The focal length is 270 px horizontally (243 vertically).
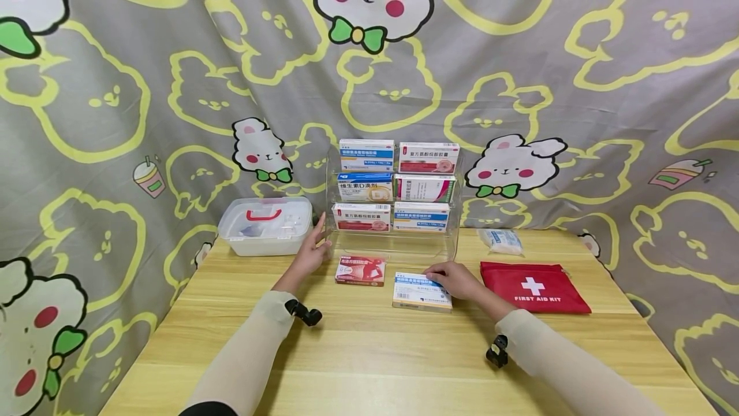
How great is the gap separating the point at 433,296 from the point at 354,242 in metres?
0.261

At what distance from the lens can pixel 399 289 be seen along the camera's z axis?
0.588 metres

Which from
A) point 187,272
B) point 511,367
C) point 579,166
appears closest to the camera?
point 511,367

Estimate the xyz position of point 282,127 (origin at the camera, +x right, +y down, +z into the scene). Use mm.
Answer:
(-185, -192, 569)

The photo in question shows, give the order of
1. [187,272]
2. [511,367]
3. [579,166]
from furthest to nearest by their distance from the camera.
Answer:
[187,272], [579,166], [511,367]

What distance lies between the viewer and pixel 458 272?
53.9 cm

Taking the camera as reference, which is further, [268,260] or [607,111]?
[268,260]

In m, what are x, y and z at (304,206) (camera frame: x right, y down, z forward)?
(-0.172, -0.008, 0.709)

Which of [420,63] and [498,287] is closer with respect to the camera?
[420,63]

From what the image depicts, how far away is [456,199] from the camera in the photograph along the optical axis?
25.25 inches

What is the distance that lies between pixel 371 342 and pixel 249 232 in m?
0.435

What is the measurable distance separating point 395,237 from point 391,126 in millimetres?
330

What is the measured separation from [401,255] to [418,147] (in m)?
0.300

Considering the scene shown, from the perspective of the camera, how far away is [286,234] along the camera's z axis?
0.644 m

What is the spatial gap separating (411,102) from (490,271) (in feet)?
1.496

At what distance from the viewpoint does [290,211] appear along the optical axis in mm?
711

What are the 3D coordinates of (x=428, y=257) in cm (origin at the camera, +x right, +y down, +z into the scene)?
(15.0, 13.8, 68.1)

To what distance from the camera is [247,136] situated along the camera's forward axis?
0.618 metres

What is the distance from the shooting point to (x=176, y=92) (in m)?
0.539

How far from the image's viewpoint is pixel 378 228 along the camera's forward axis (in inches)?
25.75

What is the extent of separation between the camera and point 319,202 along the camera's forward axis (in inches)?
28.98

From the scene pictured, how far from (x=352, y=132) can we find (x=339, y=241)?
12.63 inches

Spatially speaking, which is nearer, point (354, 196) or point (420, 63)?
point (420, 63)
